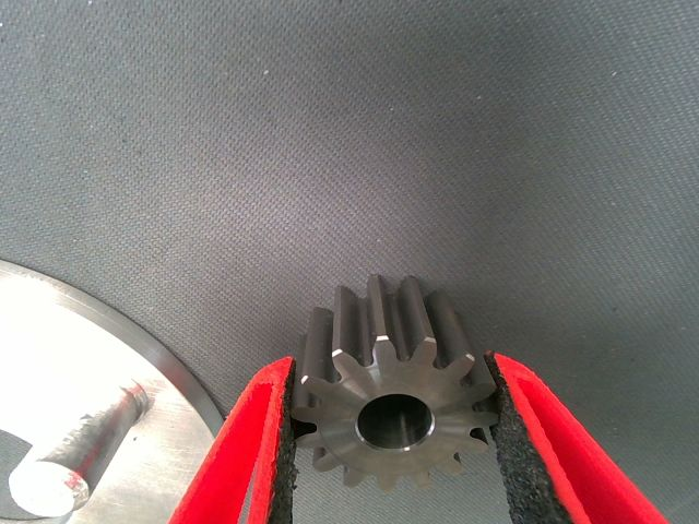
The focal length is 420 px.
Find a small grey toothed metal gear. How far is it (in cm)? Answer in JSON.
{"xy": [391, 388], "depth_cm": 7.8}
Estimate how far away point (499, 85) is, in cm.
7.9
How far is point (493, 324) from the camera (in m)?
0.10
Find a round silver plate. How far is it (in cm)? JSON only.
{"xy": [67, 344], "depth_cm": 9.2}
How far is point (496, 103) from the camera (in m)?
0.08
